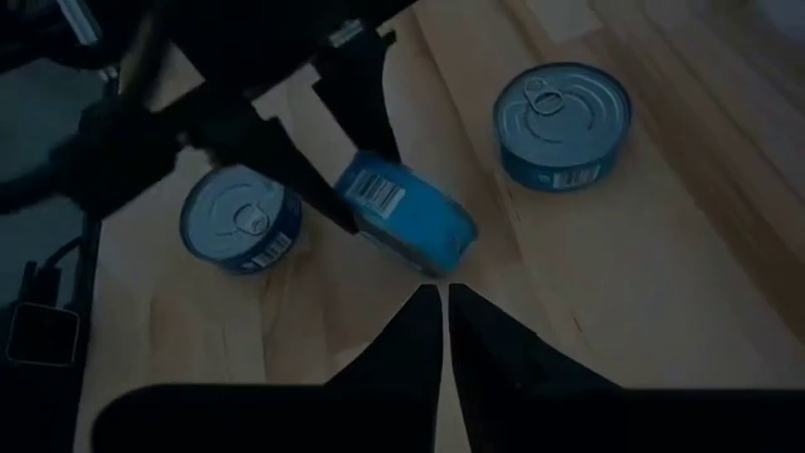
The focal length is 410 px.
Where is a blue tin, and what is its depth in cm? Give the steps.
Position in the image: (415, 222)
Opposite edges: (343, 172), (461, 256)
Apparent size = √((461 − 343)² + (256 − 172)²) = 145 px
True size ≈ 7.2 cm
Depth = focal length × true size / apparent size = 410 × 7.2 / 145 = 20.4 cm
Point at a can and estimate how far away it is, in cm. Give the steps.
Position in the image: (562, 106)
Opposite edges: (494, 127), (629, 127)
Apparent size = 629 − 494 = 135 px
True size ≈ 8.2 cm
Depth = focal length × true size / apparent size = 410 × 8.2 / 135 = 24.9 cm
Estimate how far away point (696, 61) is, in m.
0.29
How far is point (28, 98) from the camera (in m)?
0.49
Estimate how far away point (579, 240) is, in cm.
25.8
